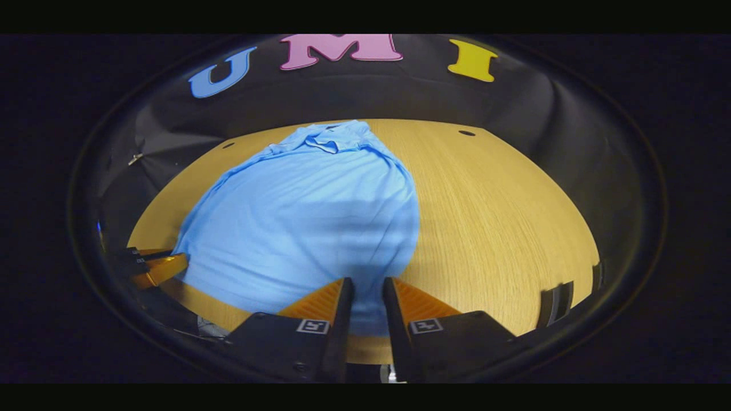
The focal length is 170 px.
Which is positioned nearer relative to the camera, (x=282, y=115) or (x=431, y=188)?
(x=431, y=188)

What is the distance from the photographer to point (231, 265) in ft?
0.517

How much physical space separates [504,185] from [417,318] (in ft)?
1.085

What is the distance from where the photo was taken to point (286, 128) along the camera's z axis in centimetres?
53.3

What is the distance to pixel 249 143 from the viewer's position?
475 mm

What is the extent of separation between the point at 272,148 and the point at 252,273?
0.376 m

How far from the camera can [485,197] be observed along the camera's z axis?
0.749 feet

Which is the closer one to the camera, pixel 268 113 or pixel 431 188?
pixel 431 188

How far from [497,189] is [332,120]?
635 mm

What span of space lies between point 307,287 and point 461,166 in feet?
1.123

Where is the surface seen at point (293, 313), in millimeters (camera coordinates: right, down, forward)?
(-44, 65, 82)

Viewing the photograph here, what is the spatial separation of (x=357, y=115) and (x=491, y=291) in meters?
0.708

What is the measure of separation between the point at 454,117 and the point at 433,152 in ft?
1.289

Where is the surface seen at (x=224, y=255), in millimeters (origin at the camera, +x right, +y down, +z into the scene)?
(-196, 57, 168)

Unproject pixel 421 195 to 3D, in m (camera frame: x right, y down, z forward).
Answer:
(0.080, -0.039, 0.238)

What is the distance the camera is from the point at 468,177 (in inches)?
10.38

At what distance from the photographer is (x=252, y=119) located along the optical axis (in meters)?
0.485

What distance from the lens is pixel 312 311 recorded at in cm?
8.7

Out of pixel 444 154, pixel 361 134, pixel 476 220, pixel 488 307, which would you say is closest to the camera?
pixel 488 307

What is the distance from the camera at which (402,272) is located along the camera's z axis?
0.540ft

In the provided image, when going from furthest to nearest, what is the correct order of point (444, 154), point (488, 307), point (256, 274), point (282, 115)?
point (282, 115), point (444, 154), point (256, 274), point (488, 307)

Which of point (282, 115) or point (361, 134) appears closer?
point (361, 134)

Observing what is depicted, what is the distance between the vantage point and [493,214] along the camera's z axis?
203 millimetres
